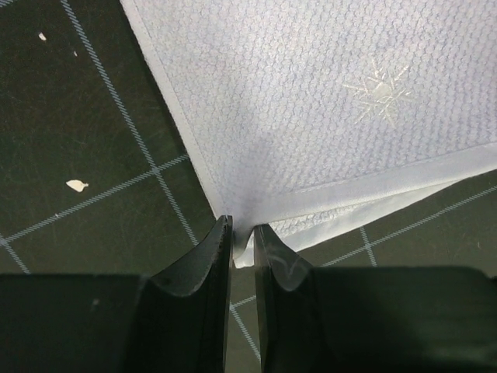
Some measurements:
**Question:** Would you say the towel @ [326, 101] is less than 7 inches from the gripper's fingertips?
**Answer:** yes

